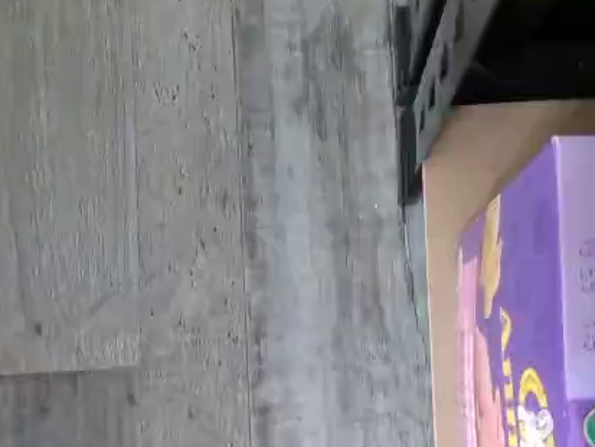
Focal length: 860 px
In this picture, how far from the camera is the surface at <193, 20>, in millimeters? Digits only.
487
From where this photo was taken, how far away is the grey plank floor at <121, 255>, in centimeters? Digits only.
46.6
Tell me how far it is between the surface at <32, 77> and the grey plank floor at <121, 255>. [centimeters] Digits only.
11.1
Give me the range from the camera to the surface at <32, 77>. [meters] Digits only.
0.484
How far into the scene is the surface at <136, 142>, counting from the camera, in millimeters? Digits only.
476
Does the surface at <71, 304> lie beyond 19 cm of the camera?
Yes.
